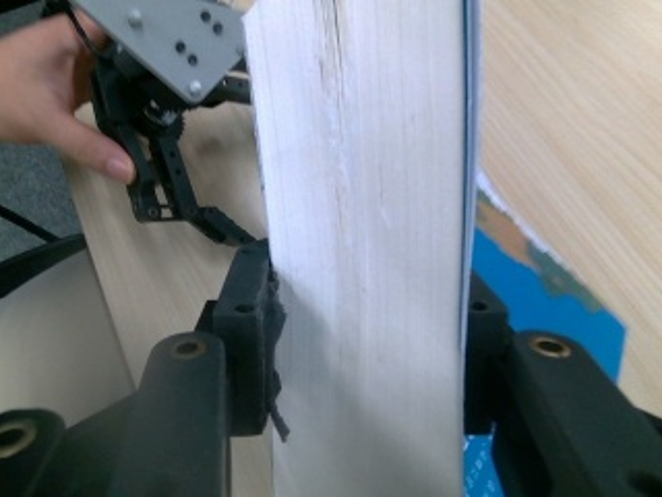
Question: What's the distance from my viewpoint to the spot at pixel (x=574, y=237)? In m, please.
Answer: 0.304 metres.

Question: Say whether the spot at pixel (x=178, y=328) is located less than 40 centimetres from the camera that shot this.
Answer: Yep.

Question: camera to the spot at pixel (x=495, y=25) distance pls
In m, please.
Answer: 0.376 metres.

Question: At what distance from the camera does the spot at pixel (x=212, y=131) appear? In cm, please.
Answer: 33.5 centimetres.

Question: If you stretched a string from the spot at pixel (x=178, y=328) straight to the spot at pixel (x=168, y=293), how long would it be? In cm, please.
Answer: 2.5 centimetres.

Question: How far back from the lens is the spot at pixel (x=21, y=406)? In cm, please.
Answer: 32.0 centimetres.

